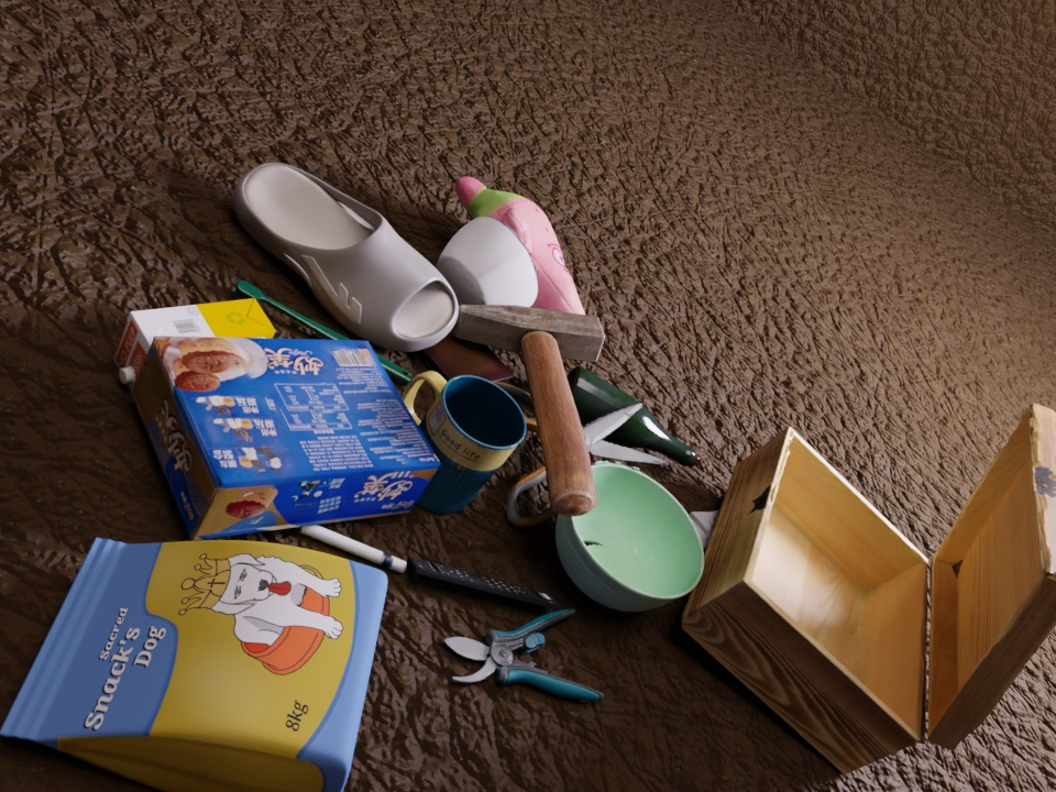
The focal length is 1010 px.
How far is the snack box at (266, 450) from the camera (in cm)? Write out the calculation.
Opposite edges: (147, 436), (426, 438)
True span ≈ 23.0 cm
Span in the image = sqrt((426 - 147)^2 + (438 - 436)^2) = 279 px
Depth = focal length * true span / span in the image = 1010 * 23.0 / 279 = 83.3 cm
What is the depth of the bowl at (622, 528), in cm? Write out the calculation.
Opposite edges: (623, 464), (624, 612)
True span ≈ 14.0 cm
Span in the image = sqrt((624 - 623)^2 + (612 - 464)^2) = 148 px
Depth = focal length * true span / span in the image = 1010 * 14.0 / 148 = 95.5 cm
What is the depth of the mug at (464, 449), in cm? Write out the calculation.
Opposite edges: (438, 372), (438, 514)
True span ≈ 12.9 cm
Span in the image = 514 - 372 = 142 px
Depth = focal length * true span / span in the image = 1010 * 12.9 / 142 = 91.8 cm
